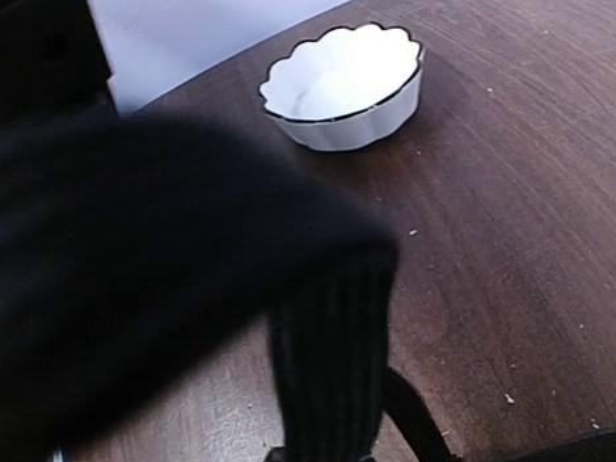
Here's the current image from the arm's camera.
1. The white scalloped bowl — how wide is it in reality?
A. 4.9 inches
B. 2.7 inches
A
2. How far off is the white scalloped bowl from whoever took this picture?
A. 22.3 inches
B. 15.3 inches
B
